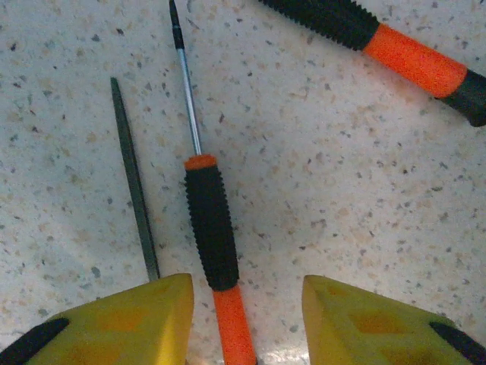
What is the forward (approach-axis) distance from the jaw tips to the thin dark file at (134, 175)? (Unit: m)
0.027 m

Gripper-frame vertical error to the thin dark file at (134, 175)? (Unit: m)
0.027 m up

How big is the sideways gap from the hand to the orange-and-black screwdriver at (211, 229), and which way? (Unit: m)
0.012 m to the left

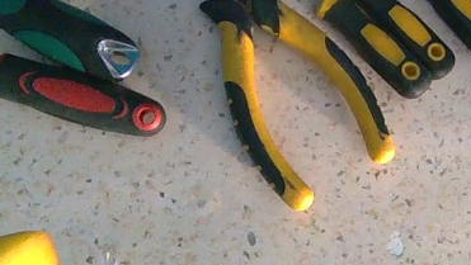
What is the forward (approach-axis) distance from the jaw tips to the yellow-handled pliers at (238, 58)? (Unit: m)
0.120 m

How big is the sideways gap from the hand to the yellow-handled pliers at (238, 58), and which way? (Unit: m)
0.027 m to the left

